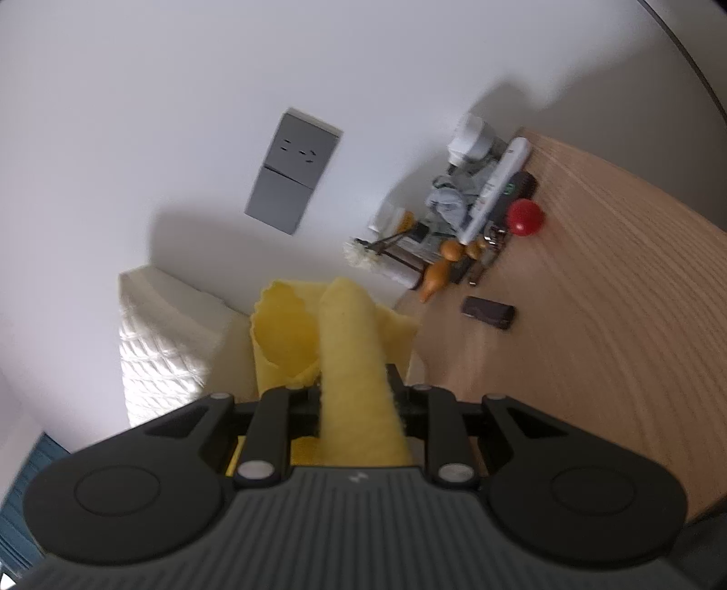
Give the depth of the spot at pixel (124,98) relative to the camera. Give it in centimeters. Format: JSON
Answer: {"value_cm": 42.6}
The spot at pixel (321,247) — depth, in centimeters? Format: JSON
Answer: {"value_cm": 54.9}
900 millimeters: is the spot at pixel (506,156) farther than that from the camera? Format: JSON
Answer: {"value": false}
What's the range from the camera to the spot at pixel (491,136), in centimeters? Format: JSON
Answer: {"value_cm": 37.2}
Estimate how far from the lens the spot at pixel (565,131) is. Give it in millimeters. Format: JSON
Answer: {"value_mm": 384}
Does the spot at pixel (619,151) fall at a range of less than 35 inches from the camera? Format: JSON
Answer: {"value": true}
